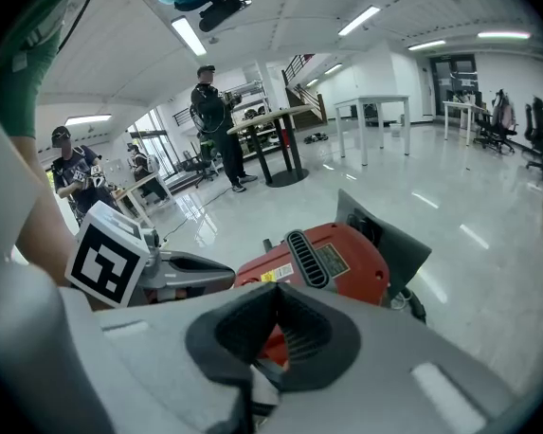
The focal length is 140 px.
What's the camera's distance to the spot at pixel 258,169? [m] Leave out the unit. -> 2.59
Please tell me whether the spot at pixel 257,85 or the spot at pixel 165,132 is farther from the camera. -> spot at pixel 165,132
Measure the spot at pixel 258,169 to the spot at pixel 337,235, straight line. [m] Leave out the unit. -> 2.56
Which is the more distant of the spot at pixel 397,154 and the spot at pixel 337,235? -> spot at pixel 397,154
depth of the spot at pixel 265,180
[m] Leave out the unit. -> 1.93
Is the separation between the spot at pixel 272,90 and the camera under 5 metres? -> yep
